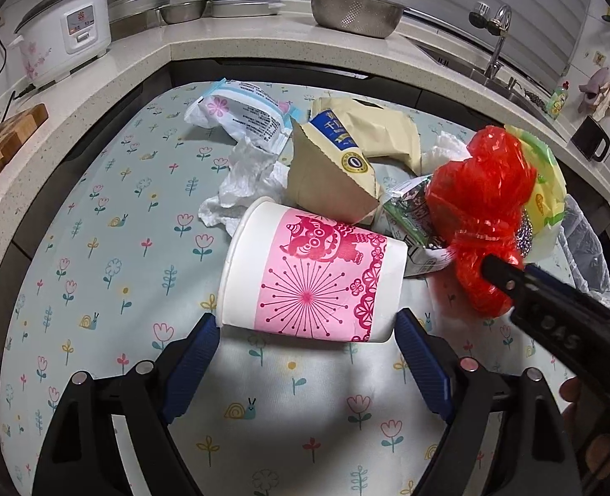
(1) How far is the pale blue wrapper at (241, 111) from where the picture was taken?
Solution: 23.7 cm.
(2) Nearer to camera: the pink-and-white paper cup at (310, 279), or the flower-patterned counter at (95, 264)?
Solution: The pink-and-white paper cup.
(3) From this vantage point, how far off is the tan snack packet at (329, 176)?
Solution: 13.2 cm.
